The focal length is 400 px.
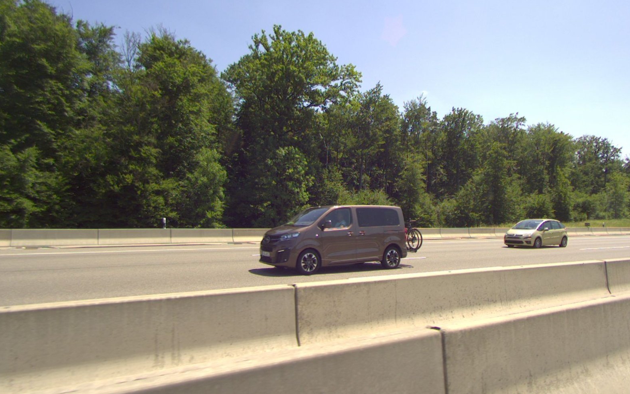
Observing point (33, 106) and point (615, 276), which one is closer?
point (615, 276)

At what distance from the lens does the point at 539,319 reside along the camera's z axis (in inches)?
112

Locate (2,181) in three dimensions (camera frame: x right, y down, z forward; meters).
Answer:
(-25.76, -1.18, 32.73)

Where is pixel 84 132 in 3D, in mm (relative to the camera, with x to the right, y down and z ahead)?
(-21143, -5698, 36689)

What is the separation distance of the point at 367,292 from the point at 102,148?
123 ft

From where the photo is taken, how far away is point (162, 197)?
39393mm

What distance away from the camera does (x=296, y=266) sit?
11617 mm

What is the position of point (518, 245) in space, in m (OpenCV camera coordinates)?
(10.84, 2.49, 20.88)

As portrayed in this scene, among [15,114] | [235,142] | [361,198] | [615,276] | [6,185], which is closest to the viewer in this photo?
[615,276]

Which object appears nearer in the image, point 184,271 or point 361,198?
point 184,271

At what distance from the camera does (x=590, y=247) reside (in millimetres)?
20508

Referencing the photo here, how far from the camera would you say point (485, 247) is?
19.4 m

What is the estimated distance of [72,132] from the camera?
126ft

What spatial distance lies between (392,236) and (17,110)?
139 feet

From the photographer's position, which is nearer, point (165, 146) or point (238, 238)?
point (238, 238)

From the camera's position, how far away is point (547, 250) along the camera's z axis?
18187mm

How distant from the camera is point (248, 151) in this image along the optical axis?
51283mm

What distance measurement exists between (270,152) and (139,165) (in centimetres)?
1386

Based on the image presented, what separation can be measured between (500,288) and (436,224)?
7.61 metres

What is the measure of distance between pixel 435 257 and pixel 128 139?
32.9m

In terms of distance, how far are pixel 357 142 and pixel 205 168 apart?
40.2 metres

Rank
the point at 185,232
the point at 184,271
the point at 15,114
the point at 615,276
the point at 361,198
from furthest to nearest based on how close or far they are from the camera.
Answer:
the point at 361,198 → the point at 15,114 → the point at 185,232 → the point at 184,271 → the point at 615,276

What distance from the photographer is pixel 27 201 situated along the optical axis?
1264 inches
